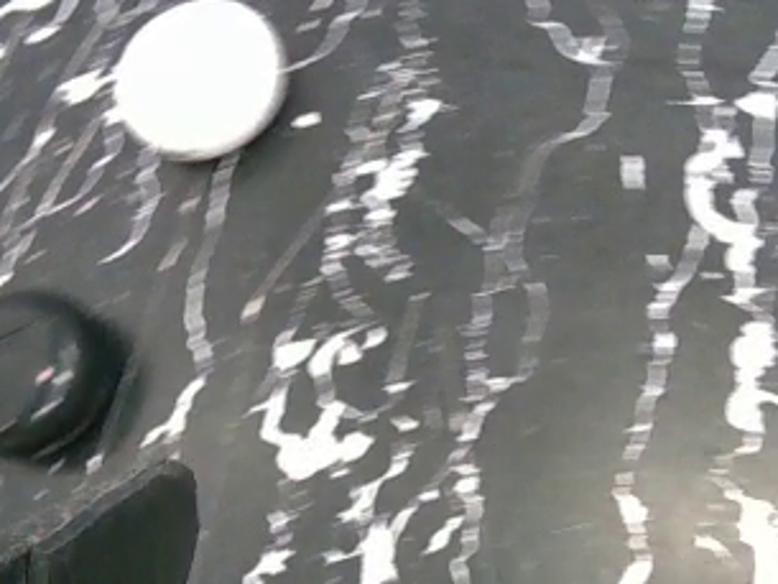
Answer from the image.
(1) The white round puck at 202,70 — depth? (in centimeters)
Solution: 29.4cm
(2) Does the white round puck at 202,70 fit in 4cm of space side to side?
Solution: no
